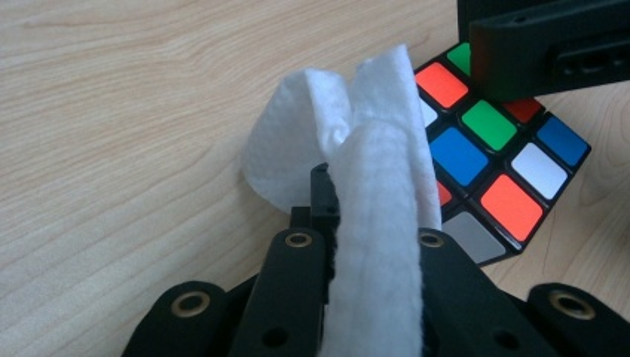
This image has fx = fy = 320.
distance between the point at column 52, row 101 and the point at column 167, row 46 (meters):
0.054
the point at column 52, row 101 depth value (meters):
0.128
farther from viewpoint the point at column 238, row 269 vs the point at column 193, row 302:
point at column 238, row 269
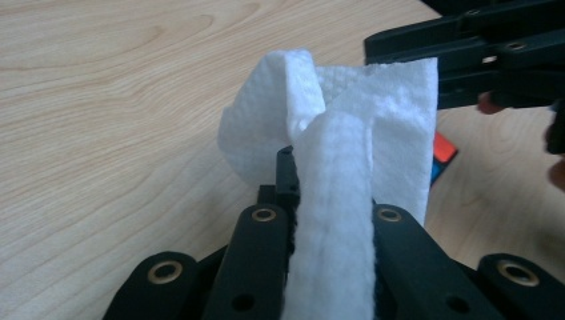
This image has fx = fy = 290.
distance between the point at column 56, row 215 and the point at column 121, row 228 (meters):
0.026
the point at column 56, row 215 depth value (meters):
0.119
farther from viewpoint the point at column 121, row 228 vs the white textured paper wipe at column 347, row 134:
point at column 121, row 228
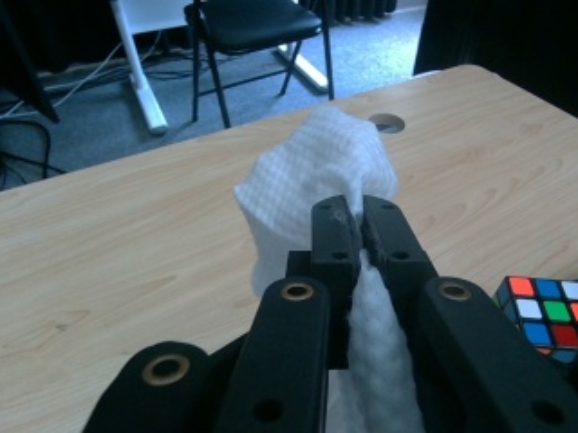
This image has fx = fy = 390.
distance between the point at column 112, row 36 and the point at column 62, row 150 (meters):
0.700
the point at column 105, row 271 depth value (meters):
0.359
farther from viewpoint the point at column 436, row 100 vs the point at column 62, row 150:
point at column 62, row 150
